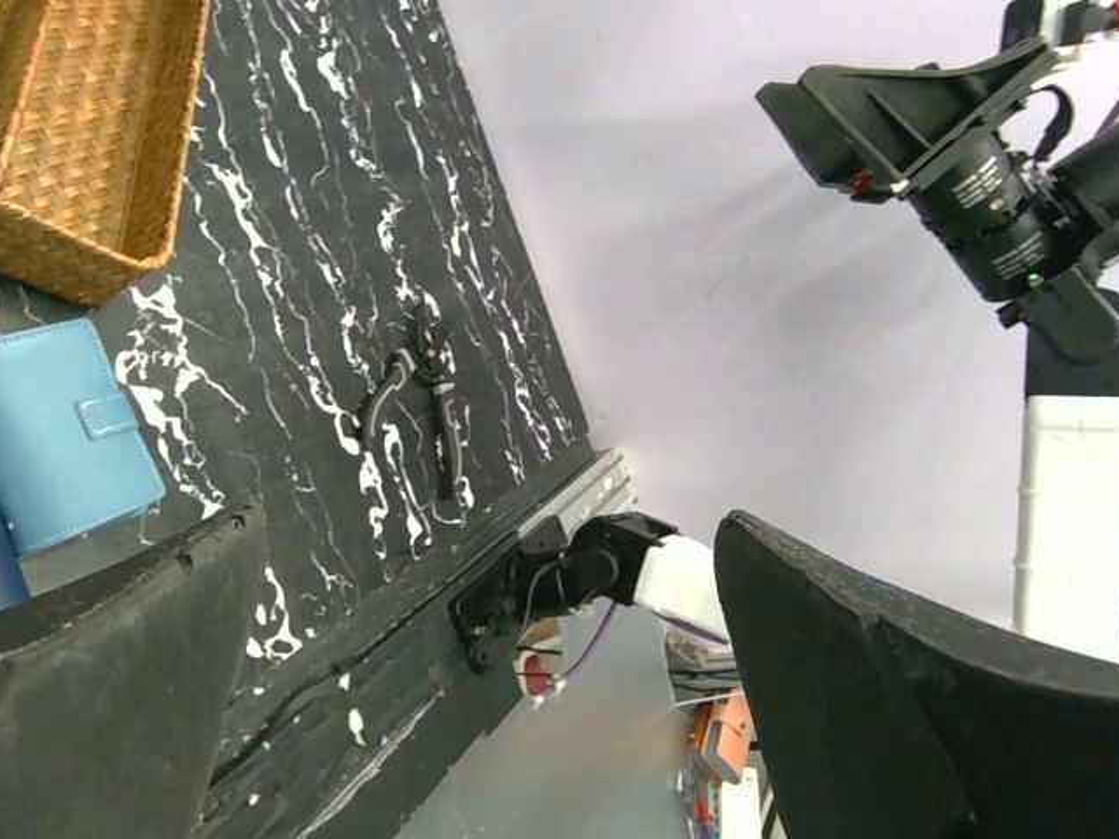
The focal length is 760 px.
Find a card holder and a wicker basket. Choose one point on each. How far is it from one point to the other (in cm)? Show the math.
Card holder: pixel (41, 406), depth ≈ 37.2 cm
Wicker basket: pixel (35, 182), depth ≈ 42.2 cm
Offset in the image plane ≈ 13.2 cm
Depth offset = 42.2 − 37.2 = 5.0 cm
Total distance = √(offset in the image plane² + depth offset²) = √(13.2² + 5.0²) = 14.1 cm
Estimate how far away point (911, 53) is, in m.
0.675
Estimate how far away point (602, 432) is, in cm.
93.1
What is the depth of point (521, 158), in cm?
87.8
